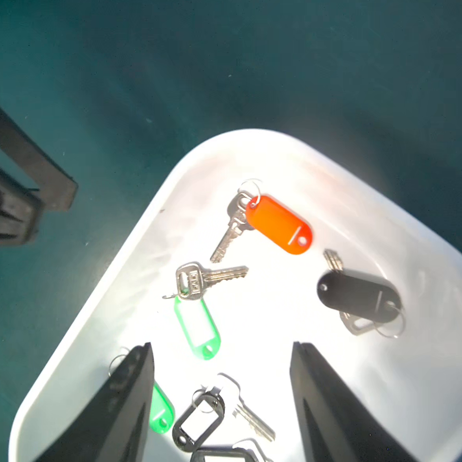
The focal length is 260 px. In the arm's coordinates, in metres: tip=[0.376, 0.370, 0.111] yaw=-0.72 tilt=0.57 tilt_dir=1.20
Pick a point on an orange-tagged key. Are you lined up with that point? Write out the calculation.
Orange-tagged key: pixel (280, 225)
Where the gripper would land: (250, 308)
Offset right in the image: about 0.021 m
Offset up in the image: about 0.053 m
Image right, in the arm's axes = (cos(yaw), sin(yaw)) = (cos(-0.72), sin(-0.72)) = (0.752, -0.659)
Image up, in the arm's axes = (-sin(yaw), cos(yaw)) = (0.659, 0.752)
Move = offset right * image right + offset up * image up = 0.021 * (0.752, -0.659) + 0.053 * (0.659, 0.752) = (0.051, 0.026) m
Target = tip + move = (0.376, 0.370) + (0.051, 0.026) = (0.427, 0.396) m
Distance to move = sqrt(0.051^2 + 0.026^2) = 0.057 m
Lined up (within 0.02 m)? 0.057 >= 0.02, so no
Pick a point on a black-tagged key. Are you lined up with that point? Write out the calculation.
Black-tagged key: pixel (358, 295)
Where the gripper would land: (250, 308)
Offset right in the image: about 0.067 m
Offset up in the image: about 0.013 m
Image right, in the arm's axes = (cos(yaw), sin(yaw)) = (cos(-0.72), sin(-0.72)) = (0.752, -0.659)
Image up, in the arm's axes = (-sin(yaw), cos(yaw)) = (0.659, 0.752)
Move = offset right * image right + offset up * image up = 0.067 * (0.752, -0.659) + 0.013 * (0.659, 0.752) = (0.059, -0.034) m
Target = tip + move = (0.376, 0.370) + (0.059, -0.034) = (0.435, 0.336) m
Distance to move = sqrt(0.059^2 + (-0.034)^2) = 0.068 m
Lined up (within 0.02 m)? 0.068 >= 0.02, so no
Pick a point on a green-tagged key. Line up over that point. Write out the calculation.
Green-tagged key: pixel (197, 325)
Where the gripper would land: (250, 308)
Offset right in the image: about -0.038 m
Offset up in the image: about -0.014 m
Image right, in the arm's axes = (cos(yaw), sin(yaw)) = (cos(-0.72), sin(-0.72)) = (0.752, -0.659)
Image up, in the arm's axes = (-sin(yaw), cos(yaw)) = (0.659, 0.752)
Move = offset right * image right + offset up * image up = -0.038 * (0.752, -0.659) + (-0.014) * (0.659, 0.752) = (-0.038, 0.015) m
Target = tip + move = (0.376, 0.370) + (-0.038, 0.015) = (0.338, 0.385) m
Distance to move = sqrt((-0.038)^2 + 0.015^2) = 0.041 m
Already lined up (within 0.02 m)? 0.041 >= 0.02, so no
